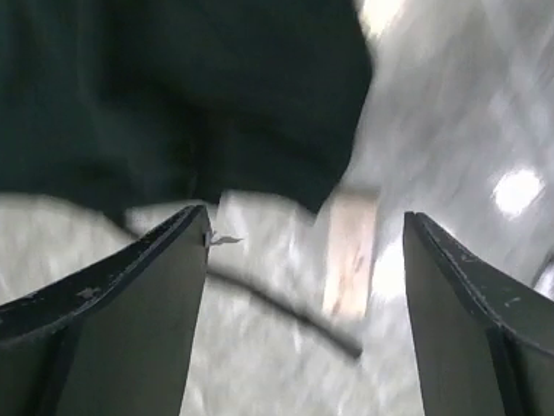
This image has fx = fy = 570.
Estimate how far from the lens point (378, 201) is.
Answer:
It's about 10 inches away.
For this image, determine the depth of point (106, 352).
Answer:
It's roughly 3 inches from the lens.
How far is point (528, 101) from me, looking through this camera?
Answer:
Roughly 9 inches from the viewpoint.
